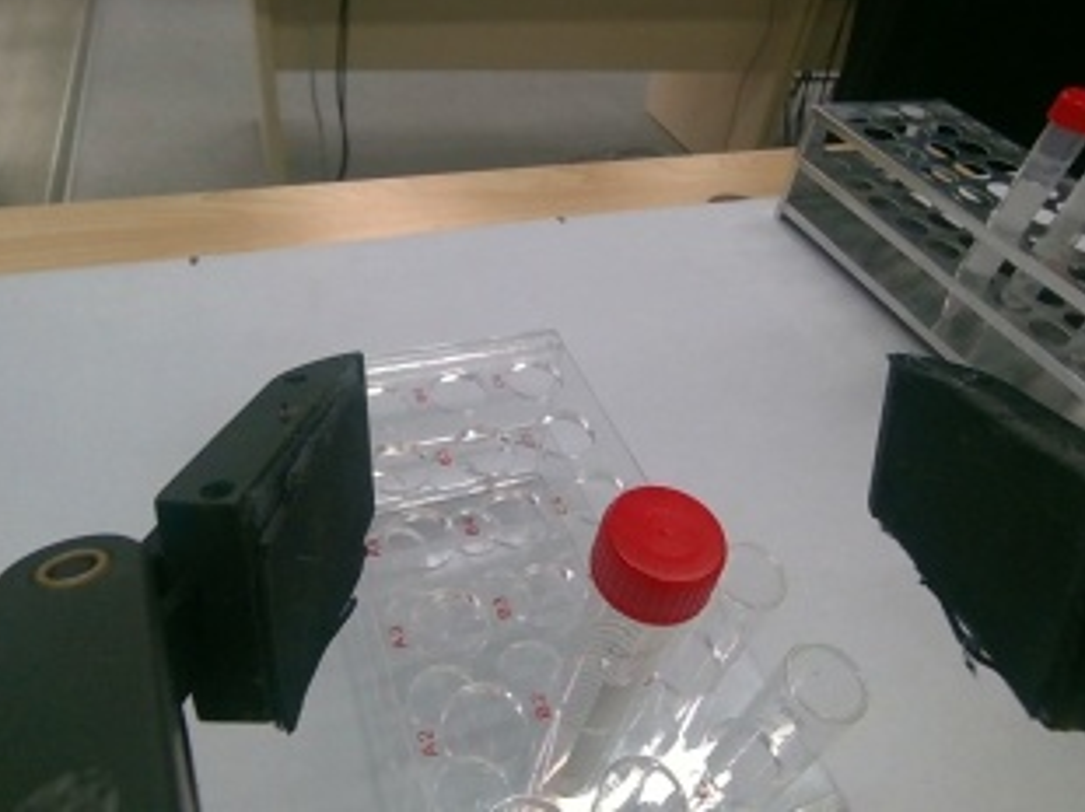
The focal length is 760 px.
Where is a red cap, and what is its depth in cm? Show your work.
Pixel: (663, 540)
Opposite edges: (637, 620), (679, 494)
Apparent size = sqrt((679 - 637)**2 + (620 - 494)**2) = 133 px
True size ~ 2.2 cm
Distance from the camera = focal length * true size / apparent size = 760 * 2.2 / 133 = 12.6 cm
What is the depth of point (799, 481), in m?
0.31
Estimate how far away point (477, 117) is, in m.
2.17
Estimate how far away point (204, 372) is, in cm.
31.4
